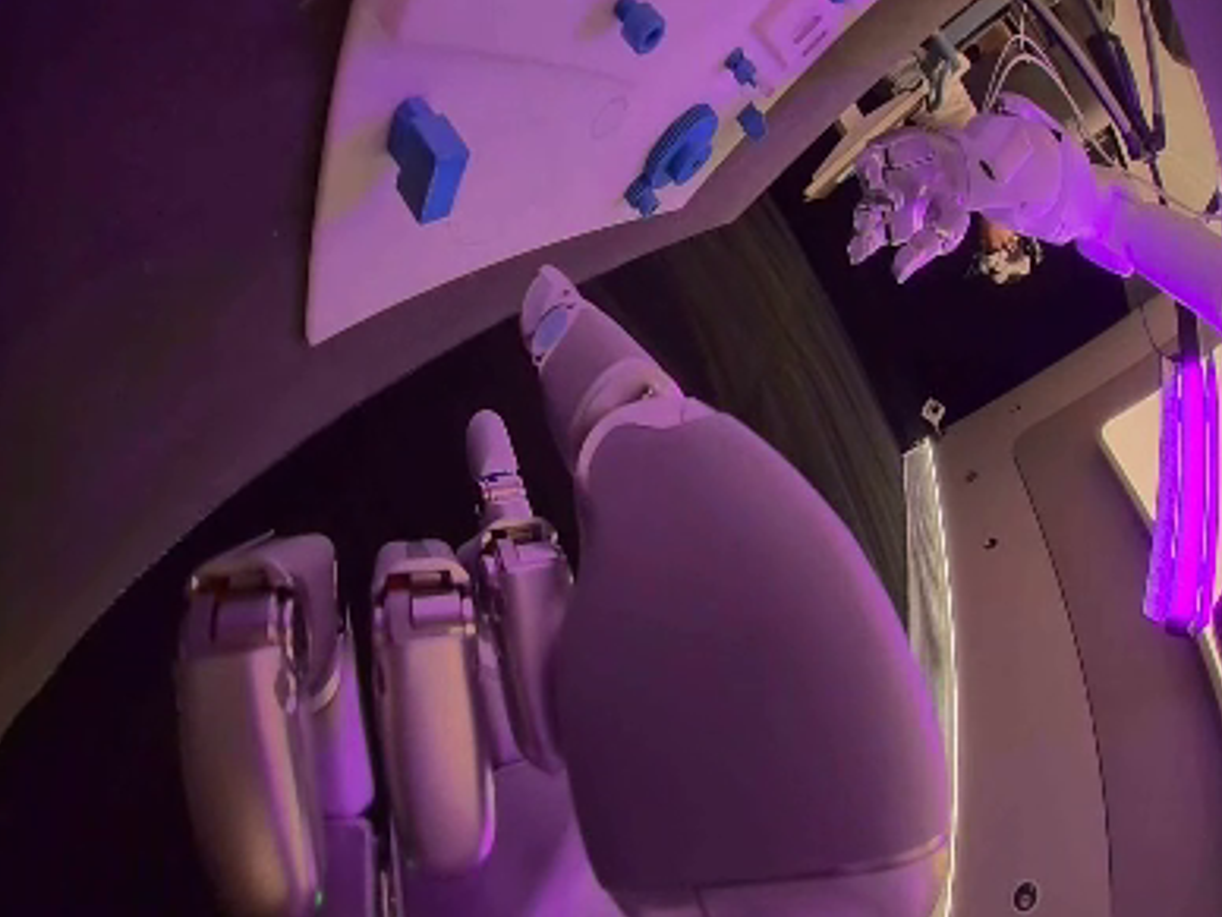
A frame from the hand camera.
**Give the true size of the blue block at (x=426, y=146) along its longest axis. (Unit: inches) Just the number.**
1.2

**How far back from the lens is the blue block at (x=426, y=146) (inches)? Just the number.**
3.7

